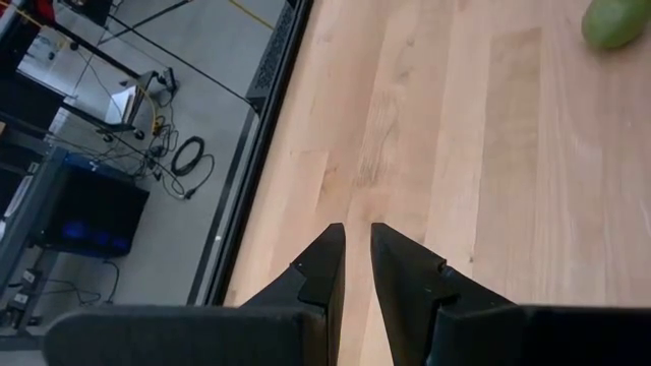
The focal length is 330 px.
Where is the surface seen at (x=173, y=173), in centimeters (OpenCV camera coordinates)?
(-104.2, -8.7, 221.4)

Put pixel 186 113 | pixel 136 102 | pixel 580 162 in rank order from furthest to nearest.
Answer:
pixel 136 102 > pixel 186 113 > pixel 580 162

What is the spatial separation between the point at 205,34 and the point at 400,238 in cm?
315.6

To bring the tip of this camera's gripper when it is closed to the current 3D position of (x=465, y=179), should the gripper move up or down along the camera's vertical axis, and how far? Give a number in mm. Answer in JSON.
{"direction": "up", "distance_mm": 26}

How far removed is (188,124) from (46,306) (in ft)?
5.557

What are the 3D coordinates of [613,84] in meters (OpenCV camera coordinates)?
(0.256, -0.091, 0.291)

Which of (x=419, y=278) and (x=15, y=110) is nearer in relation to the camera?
(x=419, y=278)

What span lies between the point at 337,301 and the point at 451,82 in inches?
14.41

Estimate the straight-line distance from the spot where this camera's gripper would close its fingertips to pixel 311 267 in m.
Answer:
0.038

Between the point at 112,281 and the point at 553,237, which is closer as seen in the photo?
the point at 553,237

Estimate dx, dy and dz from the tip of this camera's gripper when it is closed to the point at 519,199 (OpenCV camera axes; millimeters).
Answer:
(164, -7, 189)

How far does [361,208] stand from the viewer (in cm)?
38.1

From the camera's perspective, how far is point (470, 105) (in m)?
0.357

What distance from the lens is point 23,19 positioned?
2.084 meters

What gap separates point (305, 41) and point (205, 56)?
7.840 ft

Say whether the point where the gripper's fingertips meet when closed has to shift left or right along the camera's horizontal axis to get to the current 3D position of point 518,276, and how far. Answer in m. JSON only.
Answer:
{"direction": "right", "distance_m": 0.151}

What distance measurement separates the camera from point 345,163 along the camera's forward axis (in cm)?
41.8

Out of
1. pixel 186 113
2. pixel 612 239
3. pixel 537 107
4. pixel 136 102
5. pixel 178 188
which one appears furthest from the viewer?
pixel 136 102

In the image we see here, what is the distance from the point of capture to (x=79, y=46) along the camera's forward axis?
2561 millimetres

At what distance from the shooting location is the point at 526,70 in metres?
0.338

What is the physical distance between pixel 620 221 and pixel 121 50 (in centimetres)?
413.7

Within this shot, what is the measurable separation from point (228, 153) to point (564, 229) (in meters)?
1.898

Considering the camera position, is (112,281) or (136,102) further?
(136,102)

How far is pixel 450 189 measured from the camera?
335 mm

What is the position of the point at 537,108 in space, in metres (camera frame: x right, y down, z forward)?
(0.205, -0.076, 0.319)

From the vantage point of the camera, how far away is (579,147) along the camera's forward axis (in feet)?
0.945

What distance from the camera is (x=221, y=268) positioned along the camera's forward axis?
445mm
